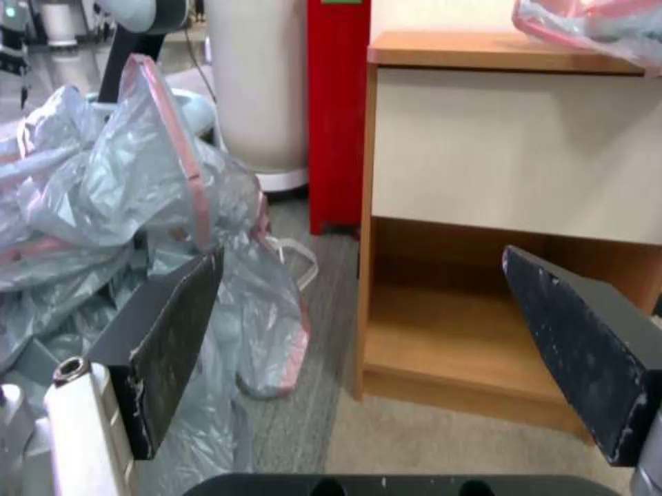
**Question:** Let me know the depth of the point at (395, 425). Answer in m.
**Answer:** 0.570

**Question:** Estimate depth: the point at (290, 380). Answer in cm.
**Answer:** 59.7

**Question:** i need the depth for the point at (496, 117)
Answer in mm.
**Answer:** 388

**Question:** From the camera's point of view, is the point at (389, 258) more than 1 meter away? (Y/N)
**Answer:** N

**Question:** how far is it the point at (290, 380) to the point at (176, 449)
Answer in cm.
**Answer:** 21.4

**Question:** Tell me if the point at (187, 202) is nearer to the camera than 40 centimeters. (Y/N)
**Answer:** N

